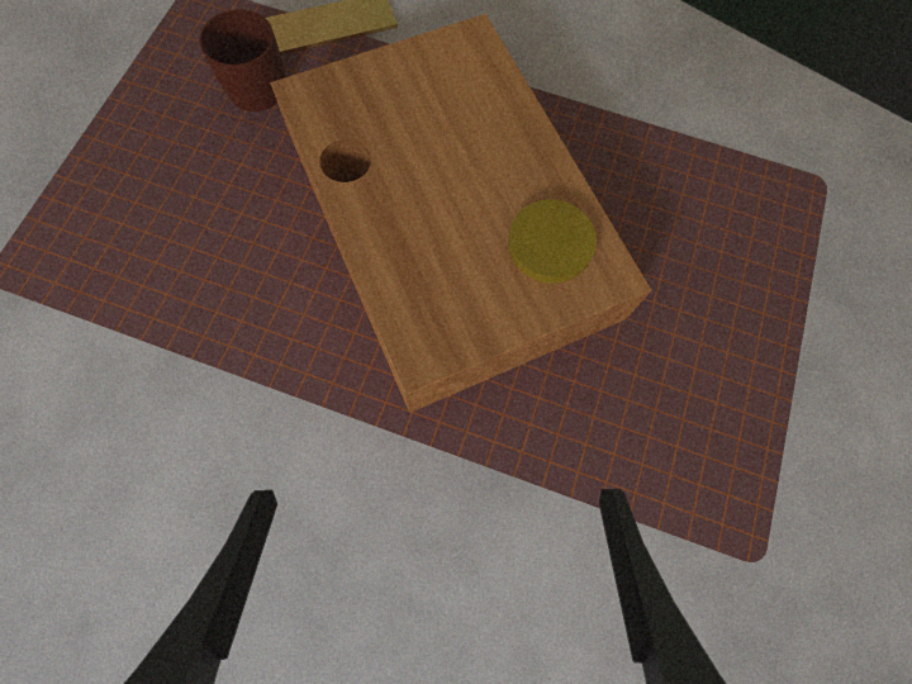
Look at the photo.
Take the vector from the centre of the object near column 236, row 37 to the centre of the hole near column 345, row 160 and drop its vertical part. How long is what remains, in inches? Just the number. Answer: 4.2
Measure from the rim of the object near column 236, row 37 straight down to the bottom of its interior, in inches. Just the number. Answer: 1.3
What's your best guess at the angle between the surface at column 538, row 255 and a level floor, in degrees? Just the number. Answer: 0
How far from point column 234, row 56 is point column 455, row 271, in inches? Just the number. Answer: 8.4
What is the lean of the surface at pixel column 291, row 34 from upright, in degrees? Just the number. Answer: 90
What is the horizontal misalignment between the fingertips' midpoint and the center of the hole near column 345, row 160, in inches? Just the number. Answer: 7.3
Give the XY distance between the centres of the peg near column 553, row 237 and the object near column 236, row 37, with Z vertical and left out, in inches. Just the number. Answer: 8.5
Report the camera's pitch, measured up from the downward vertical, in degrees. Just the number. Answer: 19
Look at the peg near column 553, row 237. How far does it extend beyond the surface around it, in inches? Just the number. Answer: 0.3
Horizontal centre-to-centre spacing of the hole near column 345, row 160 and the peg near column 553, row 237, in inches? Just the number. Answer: 4.6
